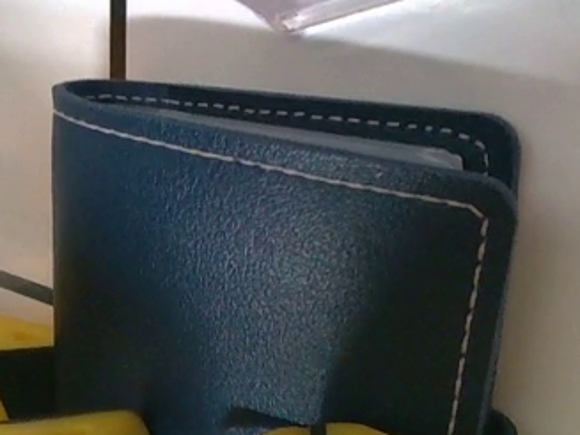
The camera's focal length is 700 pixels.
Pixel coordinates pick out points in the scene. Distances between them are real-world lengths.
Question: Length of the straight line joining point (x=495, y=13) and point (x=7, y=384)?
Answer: 0.104 m

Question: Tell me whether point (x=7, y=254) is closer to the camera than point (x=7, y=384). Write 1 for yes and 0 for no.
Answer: 0

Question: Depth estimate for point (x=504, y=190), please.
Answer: 0.077 m

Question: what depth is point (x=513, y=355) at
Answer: 0.095 m

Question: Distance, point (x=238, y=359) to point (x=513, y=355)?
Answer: 0.038 m

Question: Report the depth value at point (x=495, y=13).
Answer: 0.088 m

